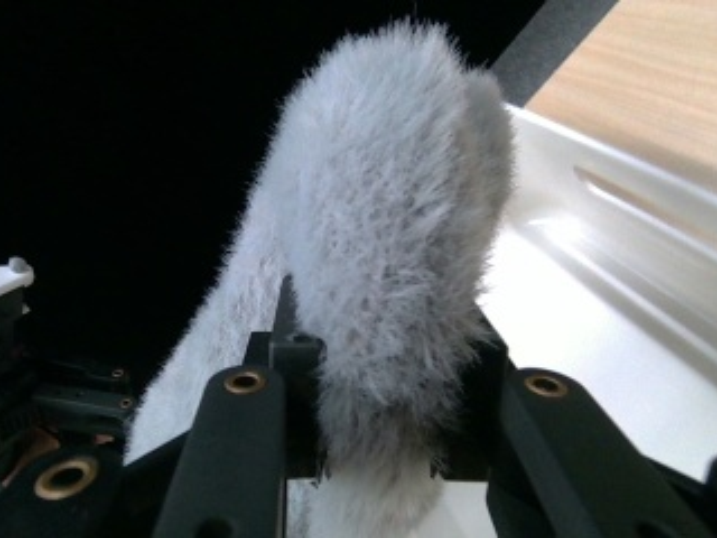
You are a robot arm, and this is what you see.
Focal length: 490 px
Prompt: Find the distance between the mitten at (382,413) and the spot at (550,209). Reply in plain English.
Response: A string stretched from the mitten at (382,413) to the spot at (550,209) would measure 23.1 cm.

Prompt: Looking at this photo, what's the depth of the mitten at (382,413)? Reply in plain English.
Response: The distance from the camera to the mitten at (382,413) is 7.7 cm.

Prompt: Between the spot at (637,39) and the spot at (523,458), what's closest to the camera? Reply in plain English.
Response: Of the two, the spot at (637,39) and the spot at (523,458), the one nearest the camera is the spot at (523,458).

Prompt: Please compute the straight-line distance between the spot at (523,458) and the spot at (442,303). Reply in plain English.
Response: The vector from the spot at (523,458) to the spot at (442,303) has a length of 2.5 cm.

